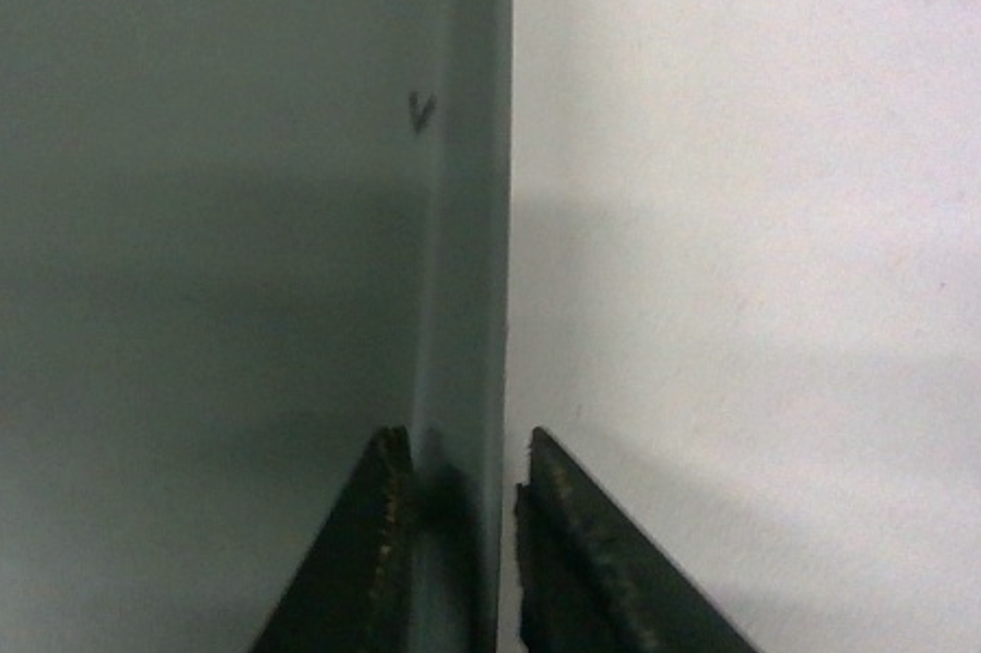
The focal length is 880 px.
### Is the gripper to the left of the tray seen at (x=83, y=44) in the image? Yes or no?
No.

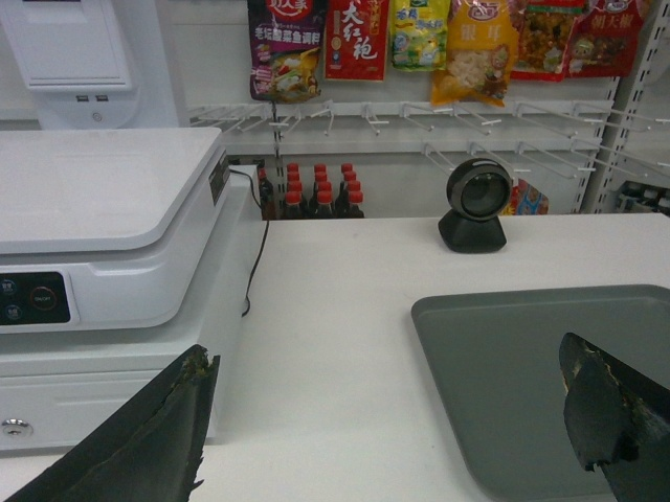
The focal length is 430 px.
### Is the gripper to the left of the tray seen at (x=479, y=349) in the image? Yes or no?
Yes.

